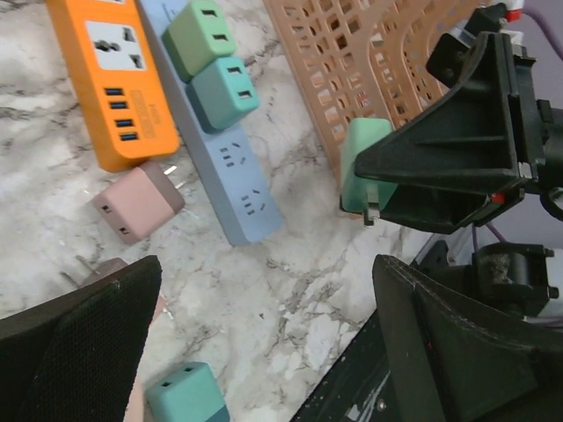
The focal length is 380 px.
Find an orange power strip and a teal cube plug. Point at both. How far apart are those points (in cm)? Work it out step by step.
Orange power strip: pixel (101, 35), depth: about 25.2 cm
Teal cube plug: pixel (184, 397), depth: about 24.5 cm
Gap across the image: about 24.5 cm
Depth gap = 25.2 - 24.5 = 0.7 cm
Straight-line distance = sqrt(gap across the image^2 + depth gap^2) = sqrt(24.5^2 + 0.7^2) = 24.5 cm
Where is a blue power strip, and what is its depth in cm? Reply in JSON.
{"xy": [225, 162], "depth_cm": 30.6}
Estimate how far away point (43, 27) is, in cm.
25.7
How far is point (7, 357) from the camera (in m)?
0.065
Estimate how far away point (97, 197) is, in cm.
24.4
